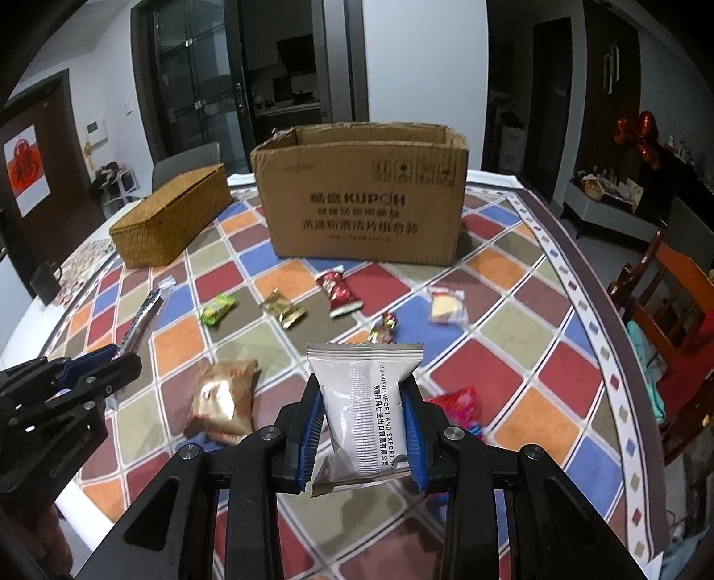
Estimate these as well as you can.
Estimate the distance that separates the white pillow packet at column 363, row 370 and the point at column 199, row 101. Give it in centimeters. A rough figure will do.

My estimate is 200 cm.

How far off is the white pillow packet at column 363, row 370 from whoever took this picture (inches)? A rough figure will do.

4 in.

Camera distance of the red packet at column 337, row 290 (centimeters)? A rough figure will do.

28 cm from the camera.

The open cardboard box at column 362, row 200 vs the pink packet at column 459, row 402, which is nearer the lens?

The pink packet is closest.

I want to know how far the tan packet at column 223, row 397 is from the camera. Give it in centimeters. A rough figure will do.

19 cm.

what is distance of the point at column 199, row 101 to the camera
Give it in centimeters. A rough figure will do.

That's 116 cm.

